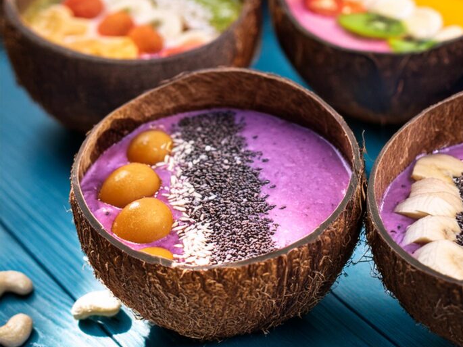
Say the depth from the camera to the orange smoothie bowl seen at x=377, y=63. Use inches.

I'd estimate 31.3 inches.

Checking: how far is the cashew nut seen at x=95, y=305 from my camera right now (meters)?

The cashew nut seen at x=95, y=305 sits about 0.719 meters away.

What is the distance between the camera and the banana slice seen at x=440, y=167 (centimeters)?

The depth is 72.2 centimeters.

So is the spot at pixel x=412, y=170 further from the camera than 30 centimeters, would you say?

Yes.

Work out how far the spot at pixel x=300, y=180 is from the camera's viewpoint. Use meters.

About 0.724 meters from the camera.

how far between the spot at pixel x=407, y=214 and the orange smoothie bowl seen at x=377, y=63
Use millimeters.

I get 125 millimeters.

